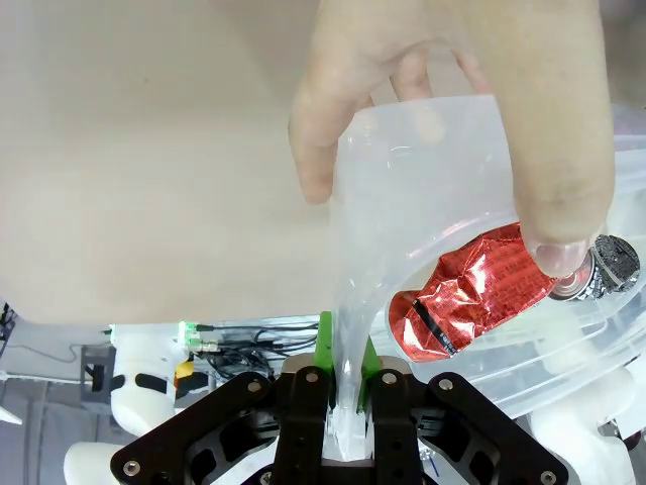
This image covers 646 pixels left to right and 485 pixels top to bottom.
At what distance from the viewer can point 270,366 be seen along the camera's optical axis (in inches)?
34.65

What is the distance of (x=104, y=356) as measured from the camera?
2.216 m

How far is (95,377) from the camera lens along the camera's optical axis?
84.24 inches

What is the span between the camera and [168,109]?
25.1cm

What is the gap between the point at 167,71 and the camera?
0.228 metres

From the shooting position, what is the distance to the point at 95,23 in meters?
0.186

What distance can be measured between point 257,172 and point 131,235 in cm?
15.3

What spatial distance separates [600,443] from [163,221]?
2.821 ft

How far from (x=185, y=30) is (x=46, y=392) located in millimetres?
3639

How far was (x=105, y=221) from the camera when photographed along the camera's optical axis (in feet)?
1.058

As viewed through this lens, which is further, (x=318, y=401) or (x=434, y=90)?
(x=434, y=90)

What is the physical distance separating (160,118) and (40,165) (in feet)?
0.439

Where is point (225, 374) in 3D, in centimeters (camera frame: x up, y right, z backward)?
(-31.0, -23.9, -84.1)

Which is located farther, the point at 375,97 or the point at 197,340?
the point at 197,340

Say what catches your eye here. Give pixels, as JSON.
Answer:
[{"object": "crushed red can", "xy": [475, 293]}]

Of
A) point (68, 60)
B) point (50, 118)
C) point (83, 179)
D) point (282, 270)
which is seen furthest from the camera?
point (282, 270)

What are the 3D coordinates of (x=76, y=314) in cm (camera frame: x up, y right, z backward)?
(-9.6, -35.3, -43.4)

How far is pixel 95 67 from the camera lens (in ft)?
0.692
